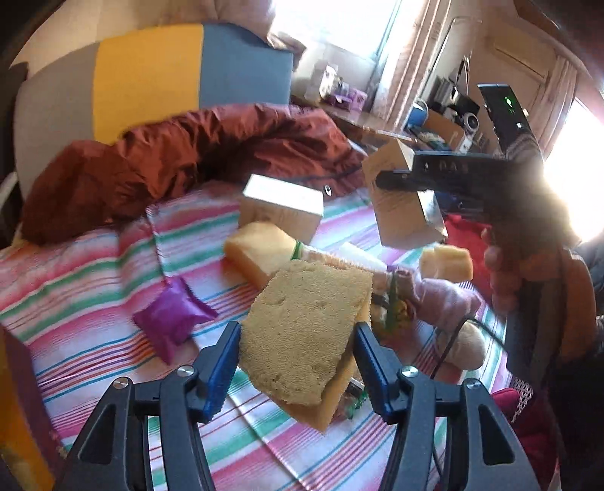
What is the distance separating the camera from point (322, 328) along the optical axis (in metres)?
0.109

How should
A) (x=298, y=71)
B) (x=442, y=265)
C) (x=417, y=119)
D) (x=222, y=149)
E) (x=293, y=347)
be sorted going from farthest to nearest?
1. (x=417, y=119)
2. (x=298, y=71)
3. (x=222, y=149)
4. (x=442, y=265)
5. (x=293, y=347)

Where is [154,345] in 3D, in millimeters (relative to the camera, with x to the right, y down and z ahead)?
(-119, 69, 161)

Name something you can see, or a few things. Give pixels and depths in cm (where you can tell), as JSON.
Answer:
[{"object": "striped cloth", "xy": [94, 287]}, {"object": "sponge", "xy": [306, 325], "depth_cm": 11.2}, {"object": "purple packet", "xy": [172, 321], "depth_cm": 15.9}, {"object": "pale tube", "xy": [359, 257]}]

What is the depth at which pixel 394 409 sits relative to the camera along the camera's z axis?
0.200 feet

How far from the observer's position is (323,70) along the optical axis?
0.816 metres

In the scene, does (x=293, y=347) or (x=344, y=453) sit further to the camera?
(x=344, y=453)

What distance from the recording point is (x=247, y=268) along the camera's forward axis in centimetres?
22.8

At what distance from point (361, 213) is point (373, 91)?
4.537ft

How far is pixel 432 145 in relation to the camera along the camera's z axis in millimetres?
1329

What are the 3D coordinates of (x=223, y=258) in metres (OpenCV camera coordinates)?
(-0.081, -0.006, 0.246)

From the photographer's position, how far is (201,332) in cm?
18.5

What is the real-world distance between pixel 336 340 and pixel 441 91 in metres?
2.714

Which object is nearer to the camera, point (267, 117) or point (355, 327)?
point (355, 327)

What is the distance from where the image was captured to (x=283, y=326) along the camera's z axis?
0.113 meters

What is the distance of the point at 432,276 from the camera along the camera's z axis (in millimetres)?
243

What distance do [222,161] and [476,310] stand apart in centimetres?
40.5

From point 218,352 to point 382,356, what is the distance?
0.222 ft
